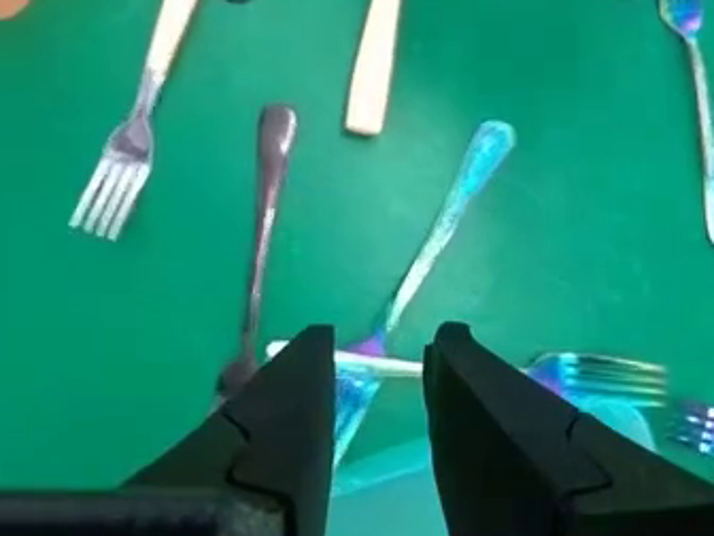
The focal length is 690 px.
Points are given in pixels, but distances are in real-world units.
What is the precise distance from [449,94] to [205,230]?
0.502 ft

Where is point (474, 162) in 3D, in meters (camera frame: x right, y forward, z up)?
(0.064, 0.382, 0.058)

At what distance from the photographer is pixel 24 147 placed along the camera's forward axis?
0.349 metres

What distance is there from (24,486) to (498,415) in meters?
0.331

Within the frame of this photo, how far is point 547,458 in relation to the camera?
0.070 m

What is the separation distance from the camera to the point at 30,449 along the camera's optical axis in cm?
34.1

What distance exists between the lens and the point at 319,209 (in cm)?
36.8

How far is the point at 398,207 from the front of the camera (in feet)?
1.229

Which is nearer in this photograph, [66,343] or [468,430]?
[468,430]

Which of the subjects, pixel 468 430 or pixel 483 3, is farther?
pixel 483 3

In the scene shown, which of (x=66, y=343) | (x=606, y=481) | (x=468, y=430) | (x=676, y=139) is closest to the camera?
(x=606, y=481)

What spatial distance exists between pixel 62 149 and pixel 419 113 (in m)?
0.192

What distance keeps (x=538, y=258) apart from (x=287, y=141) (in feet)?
0.492

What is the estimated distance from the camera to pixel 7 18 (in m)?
0.347

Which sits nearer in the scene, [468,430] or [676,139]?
[468,430]

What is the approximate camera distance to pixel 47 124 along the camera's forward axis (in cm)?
35.1

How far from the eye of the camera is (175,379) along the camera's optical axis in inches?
13.88

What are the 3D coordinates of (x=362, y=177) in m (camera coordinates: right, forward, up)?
(0.002, 0.373, 0.049)

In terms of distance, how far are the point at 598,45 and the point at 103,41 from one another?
27.6cm

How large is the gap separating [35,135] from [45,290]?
0.269 feet

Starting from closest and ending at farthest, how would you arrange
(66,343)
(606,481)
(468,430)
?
(606,481)
(468,430)
(66,343)

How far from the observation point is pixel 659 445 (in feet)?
1.266

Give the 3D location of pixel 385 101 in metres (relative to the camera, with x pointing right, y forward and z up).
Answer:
(0.015, 0.377, 0.091)
